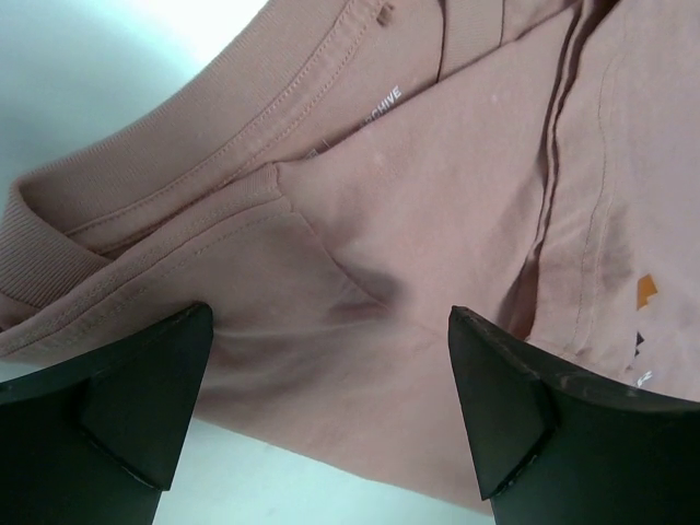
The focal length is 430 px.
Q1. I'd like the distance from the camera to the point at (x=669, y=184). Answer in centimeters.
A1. 22.9 centimeters

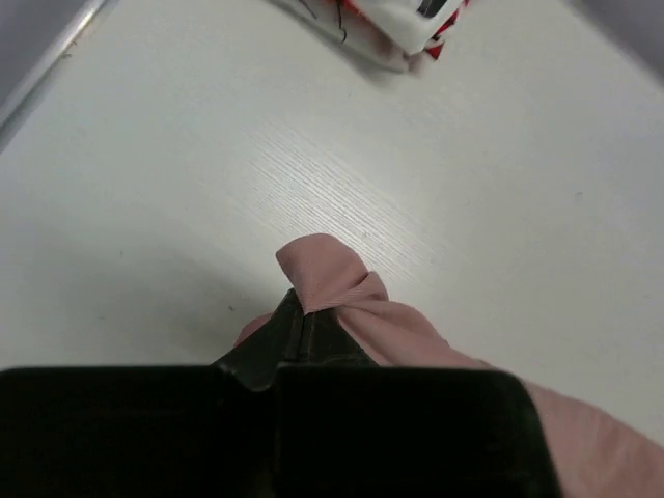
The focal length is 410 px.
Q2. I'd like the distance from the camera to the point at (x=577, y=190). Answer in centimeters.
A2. 45.7 centimeters

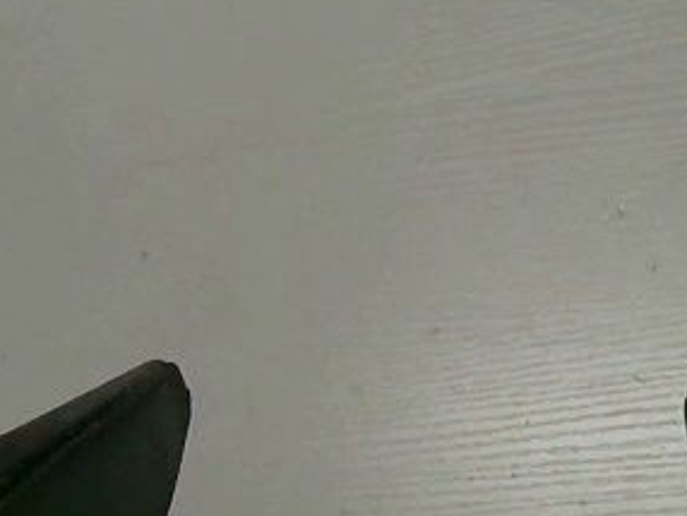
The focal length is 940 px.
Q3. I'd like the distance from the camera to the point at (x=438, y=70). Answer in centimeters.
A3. 36.1 centimeters

